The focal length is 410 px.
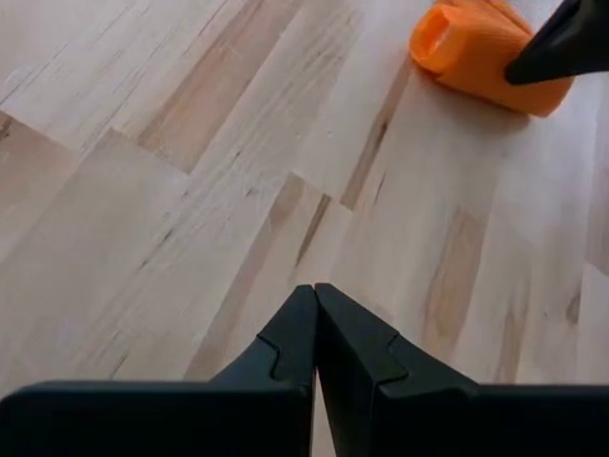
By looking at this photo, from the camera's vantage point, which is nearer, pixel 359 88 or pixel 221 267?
pixel 221 267

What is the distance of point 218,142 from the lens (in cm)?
21.3

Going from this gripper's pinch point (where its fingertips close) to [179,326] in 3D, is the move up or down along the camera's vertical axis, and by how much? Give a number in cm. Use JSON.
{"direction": "down", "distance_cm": 2.3}

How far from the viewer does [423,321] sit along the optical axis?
0.763 ft

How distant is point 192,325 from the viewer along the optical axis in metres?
0.180

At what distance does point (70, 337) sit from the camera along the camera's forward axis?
0.159 metres

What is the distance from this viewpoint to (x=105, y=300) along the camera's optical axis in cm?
16.9

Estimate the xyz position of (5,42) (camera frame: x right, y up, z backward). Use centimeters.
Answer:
(-14.0, 8.7, -18.3)

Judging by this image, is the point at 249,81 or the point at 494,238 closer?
the point at 249,81

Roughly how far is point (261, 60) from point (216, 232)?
0.366 ft

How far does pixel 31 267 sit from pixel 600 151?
0.421m

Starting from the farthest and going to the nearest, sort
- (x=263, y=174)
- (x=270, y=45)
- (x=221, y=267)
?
(x=270, y=45) → (x=263, y=174) → (x=221, y=267)

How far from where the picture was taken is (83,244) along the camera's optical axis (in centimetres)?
17.1

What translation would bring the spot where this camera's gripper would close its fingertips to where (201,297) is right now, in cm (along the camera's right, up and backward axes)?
(-5.1, -1.1, -7.6)

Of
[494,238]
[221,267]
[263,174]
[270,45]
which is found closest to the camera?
[221,267]

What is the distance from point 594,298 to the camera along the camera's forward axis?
29.8cm

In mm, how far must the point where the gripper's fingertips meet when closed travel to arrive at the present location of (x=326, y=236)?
115

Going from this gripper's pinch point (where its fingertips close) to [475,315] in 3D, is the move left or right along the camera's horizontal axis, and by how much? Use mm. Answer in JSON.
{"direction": "right", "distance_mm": 98}

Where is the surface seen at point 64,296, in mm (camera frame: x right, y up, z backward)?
(-99, -28, -162)

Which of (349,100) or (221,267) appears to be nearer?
(221,267)

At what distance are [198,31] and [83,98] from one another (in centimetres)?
7.8

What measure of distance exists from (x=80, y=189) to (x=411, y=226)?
0.180m

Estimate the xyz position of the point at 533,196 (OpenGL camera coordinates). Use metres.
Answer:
(0.165, 0.023, -0.306)

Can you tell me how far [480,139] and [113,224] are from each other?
0.823ft

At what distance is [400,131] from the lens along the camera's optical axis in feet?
0.886

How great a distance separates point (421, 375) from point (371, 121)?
0.222 meters

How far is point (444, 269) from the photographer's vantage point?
0.250 meters
